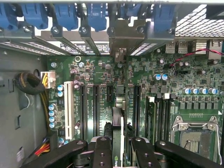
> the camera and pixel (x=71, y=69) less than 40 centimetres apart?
Yes
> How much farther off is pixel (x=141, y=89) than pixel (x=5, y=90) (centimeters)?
7.4
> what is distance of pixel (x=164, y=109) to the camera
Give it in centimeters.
21.0
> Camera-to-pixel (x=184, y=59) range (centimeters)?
20.5
